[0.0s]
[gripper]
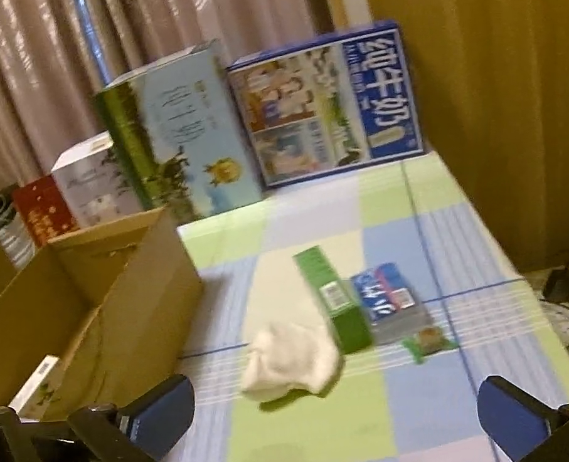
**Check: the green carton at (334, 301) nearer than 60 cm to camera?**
Yep.

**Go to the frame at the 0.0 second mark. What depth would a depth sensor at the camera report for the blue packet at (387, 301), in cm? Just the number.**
44.7

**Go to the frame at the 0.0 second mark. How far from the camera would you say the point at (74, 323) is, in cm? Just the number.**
63.6

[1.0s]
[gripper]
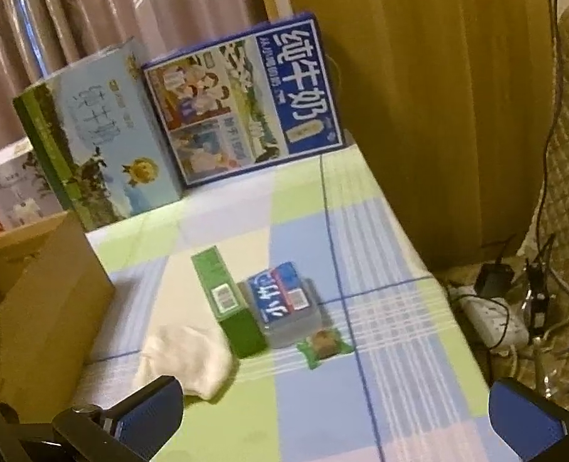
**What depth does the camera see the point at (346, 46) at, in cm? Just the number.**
77.3

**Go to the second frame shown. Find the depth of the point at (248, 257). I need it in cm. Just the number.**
57.3

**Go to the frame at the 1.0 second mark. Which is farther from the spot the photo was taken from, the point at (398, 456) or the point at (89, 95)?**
point at (89, 95)

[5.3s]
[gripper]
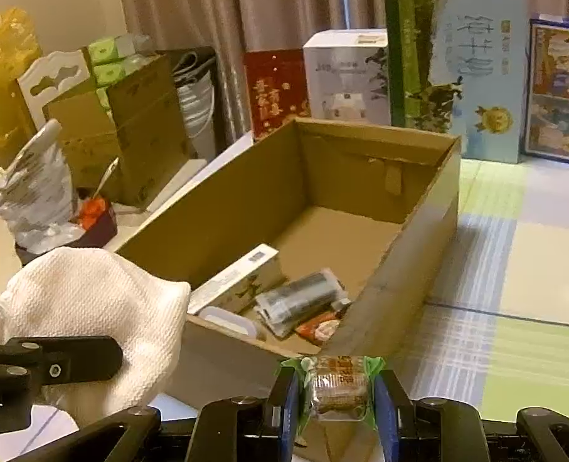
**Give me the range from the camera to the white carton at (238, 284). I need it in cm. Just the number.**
46.9

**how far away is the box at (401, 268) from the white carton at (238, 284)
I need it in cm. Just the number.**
17.8

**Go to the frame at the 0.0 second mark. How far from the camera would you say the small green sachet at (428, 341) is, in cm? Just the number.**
40.8

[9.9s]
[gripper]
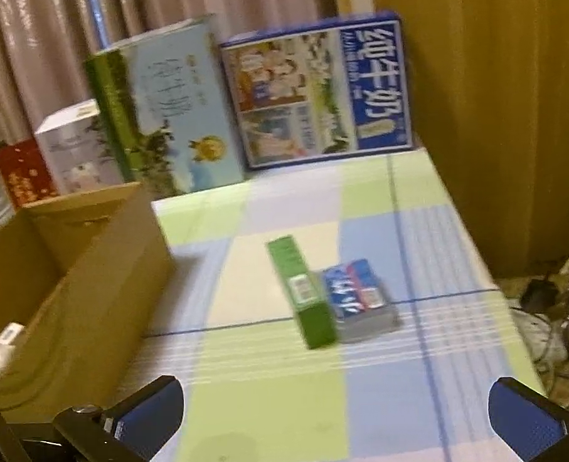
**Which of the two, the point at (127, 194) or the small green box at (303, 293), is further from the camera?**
point at (127, 194)

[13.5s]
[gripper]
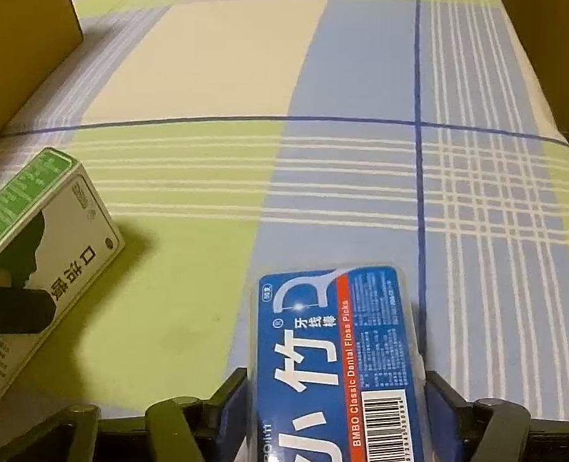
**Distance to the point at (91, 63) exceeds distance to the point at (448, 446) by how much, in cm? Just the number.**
25.7

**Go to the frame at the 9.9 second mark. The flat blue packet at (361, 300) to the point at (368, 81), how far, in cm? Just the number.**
39.8

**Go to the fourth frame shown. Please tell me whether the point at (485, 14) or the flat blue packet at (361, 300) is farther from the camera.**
point at (485, 14)

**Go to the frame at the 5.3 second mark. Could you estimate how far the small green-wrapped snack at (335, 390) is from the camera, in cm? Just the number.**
13.0

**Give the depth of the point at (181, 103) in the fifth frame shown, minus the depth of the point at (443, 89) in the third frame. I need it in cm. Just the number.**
-35.4

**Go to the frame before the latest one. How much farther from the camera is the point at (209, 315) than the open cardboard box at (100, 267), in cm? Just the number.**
7.5

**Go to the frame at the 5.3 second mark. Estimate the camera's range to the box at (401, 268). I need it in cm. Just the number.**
35.8

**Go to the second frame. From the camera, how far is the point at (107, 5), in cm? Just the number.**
141.6

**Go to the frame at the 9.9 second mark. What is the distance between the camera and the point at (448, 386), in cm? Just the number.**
36.5

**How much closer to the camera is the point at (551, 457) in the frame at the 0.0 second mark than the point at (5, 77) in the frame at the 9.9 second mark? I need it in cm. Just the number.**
145.9

